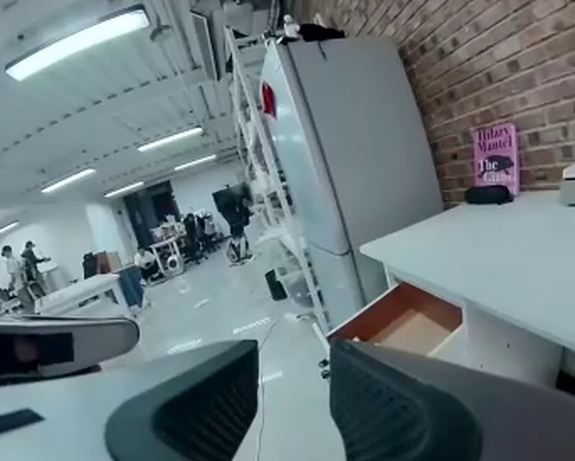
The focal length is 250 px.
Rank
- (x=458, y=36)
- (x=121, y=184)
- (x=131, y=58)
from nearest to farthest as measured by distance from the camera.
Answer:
(x=458, y=36)
(x=131, y=58)
(x=121, y=184)

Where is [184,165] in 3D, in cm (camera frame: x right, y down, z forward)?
(-177.9, -110.4, 409.9)

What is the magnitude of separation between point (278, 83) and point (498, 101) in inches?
31.24

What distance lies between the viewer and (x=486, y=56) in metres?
0.604

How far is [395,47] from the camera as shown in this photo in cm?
89.9

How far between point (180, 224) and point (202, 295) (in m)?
1.490

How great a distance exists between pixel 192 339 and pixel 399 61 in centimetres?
245.6

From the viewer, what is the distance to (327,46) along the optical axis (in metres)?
0.837

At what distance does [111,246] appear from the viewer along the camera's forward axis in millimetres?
4047

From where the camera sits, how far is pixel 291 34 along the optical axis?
877 millimetres

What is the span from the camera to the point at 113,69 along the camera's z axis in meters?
2.321

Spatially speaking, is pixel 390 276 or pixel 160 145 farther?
pixel 160 145

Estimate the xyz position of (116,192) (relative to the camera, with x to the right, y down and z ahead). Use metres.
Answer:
(-2.994, -0.641, 3.938)

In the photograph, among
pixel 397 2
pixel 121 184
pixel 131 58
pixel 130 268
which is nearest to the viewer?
pixel 397 2

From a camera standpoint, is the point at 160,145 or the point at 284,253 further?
the point at 160,145

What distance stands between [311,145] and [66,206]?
5.065 meters

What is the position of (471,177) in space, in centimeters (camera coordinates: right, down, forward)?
(73.8, -20.6, 87.5)

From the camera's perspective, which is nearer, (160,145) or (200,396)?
(200,396)

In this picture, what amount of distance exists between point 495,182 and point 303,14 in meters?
1.903

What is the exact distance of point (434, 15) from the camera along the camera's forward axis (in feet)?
2.317

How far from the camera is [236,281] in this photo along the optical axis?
333.9 cm

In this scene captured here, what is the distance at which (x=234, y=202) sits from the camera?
4071 millimetres

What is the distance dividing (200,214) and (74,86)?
2.687 meters
